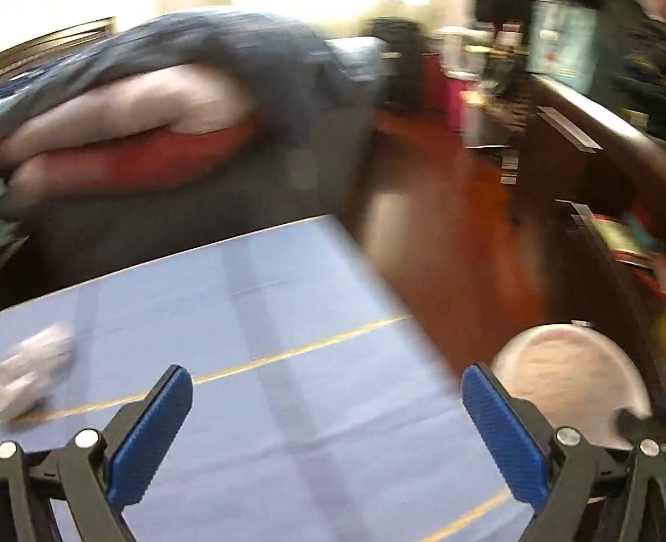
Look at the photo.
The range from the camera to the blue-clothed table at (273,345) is 24.1 centimetres.
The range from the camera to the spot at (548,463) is 5.6 centimetres.
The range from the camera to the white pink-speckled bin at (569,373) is 36.9 centimetres.
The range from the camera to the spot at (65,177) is 41.3 centimetres.
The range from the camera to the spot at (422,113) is 234.7 centimetres.
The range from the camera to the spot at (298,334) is 24.8 centimetres.
